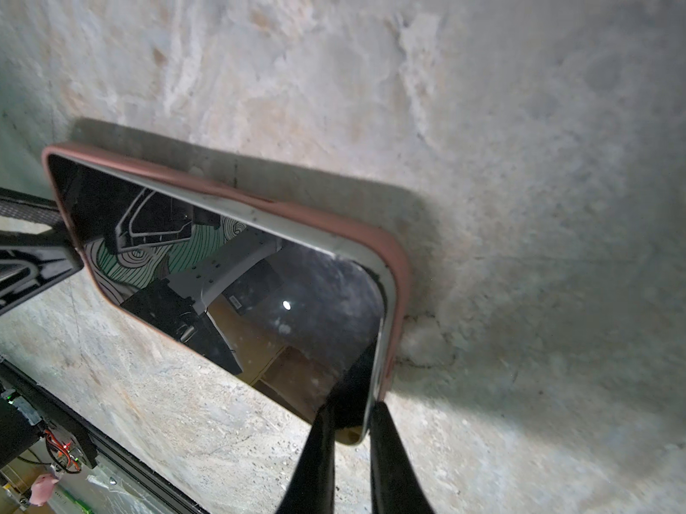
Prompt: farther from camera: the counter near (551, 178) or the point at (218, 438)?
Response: The point at (218, 438), I'd say.

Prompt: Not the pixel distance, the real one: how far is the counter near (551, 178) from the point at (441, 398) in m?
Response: Roughly 0.069 m in a straight line.

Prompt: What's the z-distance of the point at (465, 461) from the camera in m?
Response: Estimated at 0.101 m.

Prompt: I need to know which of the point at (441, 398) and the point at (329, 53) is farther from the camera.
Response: That would be the point at (441, 398).

